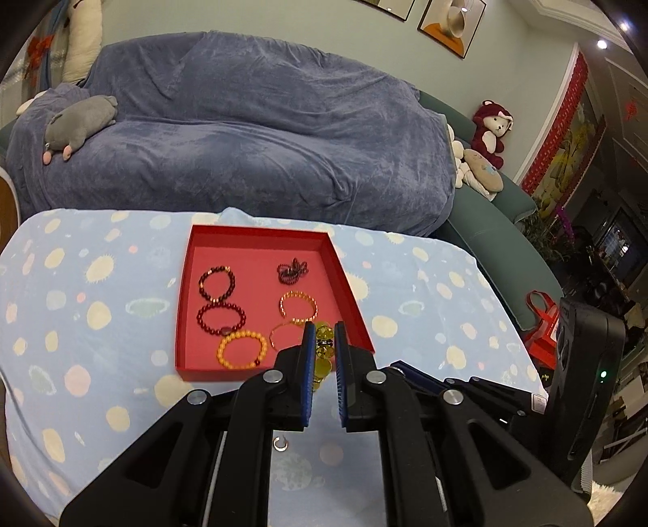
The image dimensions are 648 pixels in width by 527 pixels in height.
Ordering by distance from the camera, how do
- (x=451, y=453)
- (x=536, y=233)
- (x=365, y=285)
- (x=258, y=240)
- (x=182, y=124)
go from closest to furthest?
(x=451, y=453), (x=258, y=240), (x=365, y=285), (x=182, y=124), (x=536, y=233)

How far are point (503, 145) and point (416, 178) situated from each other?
146.0 cm

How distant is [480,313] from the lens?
0.501m

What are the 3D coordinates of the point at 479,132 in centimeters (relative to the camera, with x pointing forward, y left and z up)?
(163.4, -134.4, 113.2)

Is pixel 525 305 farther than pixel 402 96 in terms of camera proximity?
No

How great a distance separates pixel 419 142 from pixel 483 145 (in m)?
1.014

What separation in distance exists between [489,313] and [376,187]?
68.6cm

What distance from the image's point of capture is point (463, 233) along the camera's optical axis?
43.20 inches

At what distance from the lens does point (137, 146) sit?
25.73 inches

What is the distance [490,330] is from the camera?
0.470 metres

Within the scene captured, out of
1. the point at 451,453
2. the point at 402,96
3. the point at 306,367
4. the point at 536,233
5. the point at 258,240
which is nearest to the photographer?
the point at 451,453

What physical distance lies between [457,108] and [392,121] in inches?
38.77

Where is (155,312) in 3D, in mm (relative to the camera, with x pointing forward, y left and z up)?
(286, 236, -68)

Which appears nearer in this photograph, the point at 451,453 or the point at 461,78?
the point at 451,453

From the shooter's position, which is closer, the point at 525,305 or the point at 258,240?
the point at 258,240

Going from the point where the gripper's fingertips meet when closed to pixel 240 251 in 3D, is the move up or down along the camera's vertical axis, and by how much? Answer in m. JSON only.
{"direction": "up", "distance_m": 0.056}

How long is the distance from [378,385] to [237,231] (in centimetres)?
37.2

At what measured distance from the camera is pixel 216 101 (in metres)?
0.914

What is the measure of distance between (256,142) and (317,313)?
0.780 metres

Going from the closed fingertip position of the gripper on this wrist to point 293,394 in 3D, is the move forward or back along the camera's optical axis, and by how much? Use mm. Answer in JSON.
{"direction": "back", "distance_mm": 57}

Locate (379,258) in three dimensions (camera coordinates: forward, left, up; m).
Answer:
(0.524, -0.118, 0.011)

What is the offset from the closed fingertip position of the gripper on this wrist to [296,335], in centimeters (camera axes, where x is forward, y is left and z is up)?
(20.9, 3.9, -6.6)

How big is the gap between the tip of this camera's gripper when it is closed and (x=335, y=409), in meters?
0.209

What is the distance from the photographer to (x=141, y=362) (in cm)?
23.1

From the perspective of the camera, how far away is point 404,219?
3.698 ft

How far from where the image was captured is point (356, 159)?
104.0cm

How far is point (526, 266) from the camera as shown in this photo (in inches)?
36.78
